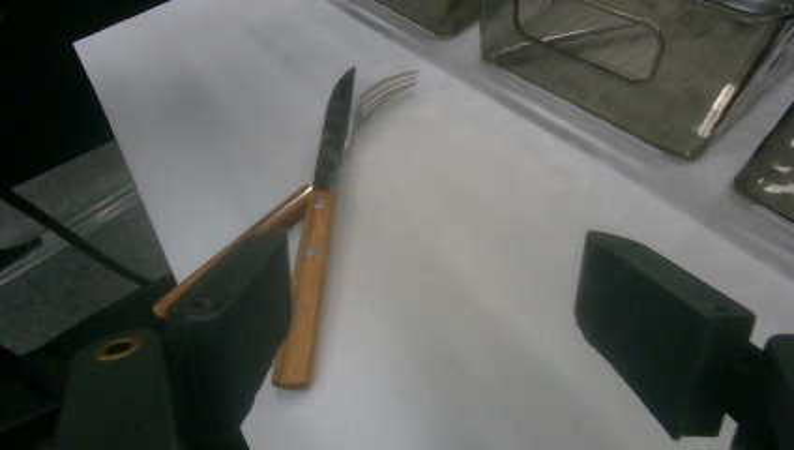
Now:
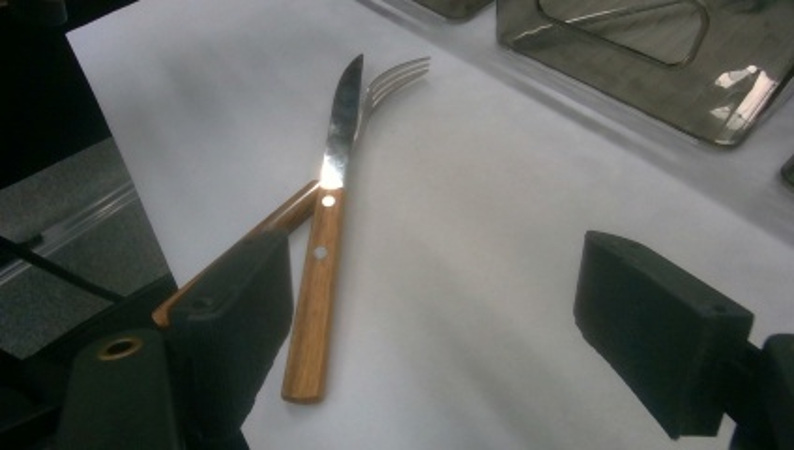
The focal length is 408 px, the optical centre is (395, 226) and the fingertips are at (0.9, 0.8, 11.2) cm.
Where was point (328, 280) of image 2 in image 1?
[317, 276]
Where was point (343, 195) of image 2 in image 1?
[333, 198]
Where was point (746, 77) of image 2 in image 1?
[701, 95]
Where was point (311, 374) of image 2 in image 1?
[299, 361]
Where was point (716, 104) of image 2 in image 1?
[677, 118]
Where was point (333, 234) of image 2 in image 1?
[323, 234]
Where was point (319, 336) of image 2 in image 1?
[307, 327]
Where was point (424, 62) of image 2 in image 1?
[412, 75]
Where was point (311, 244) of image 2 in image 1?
[302, 244]
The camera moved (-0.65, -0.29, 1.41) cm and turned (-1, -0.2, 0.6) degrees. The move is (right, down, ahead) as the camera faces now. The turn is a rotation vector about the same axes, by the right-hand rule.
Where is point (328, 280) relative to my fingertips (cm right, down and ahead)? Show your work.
Same point in image 1: (317, 276)
Lens distortion: small
Without the rotation = (317, 276) rotated by (1, 0.2, -0.6) degrees = (319, 270)
Shift in y = 270 - 280 = -10 px
Pixels from centre = 270 - 226 = 44 px
Depth = (focal length × move down - pixels from centre × move ahead) / shift = (408 × (-0.29) - 44 × 1.41) / (-10) = (-118.32 - 62.04) / (-10) = -180.36 / (-10) = 18.0 cm
Right of the camera = (x - centre x) × depth / focal length = (328 - 395) × 18.0 / 408 = -3.0 cm
Down from the camera = (y - centre y) × depth / focal length = (280 - 226) × 18.0 / 408 = 2.4 cm
Offset = (right, down, depth) - fingertips = (-3.0, 2.4, 18.0) - (0.9, 0.8, 11.2) = (-3.9, 1.6, 6.8) cm
If I closed now, would that point be between the fingertips? no
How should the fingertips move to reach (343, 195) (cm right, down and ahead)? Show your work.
Same point in image 1: (333, 198)
Lens distortion: small
Without the rotation = (333, 198) rotated by (1, 0.2, -0.6) degrees = (334, 191)
Shift in x = 334 - 343 = -9 px, too small to triangulate
Depth ≈ 20.0 cm
Right of the camera = (x - centre x) × depth / focal length = (343 - 395) × 20.0 / 408 = -2.5 cm
Down from the camera = (y - centre y) × depth / focal length = (195 - 226) × 20.0 / 408 = -1.5 cm
Offset = (right, down, depth) - fingertips = (-2.5, -1.5, 20.0) - (0.9, 0.8, 11.2) = (-3.4, -2.3, 8.8) cm
If I closed now, would that point be between the fingertips? no
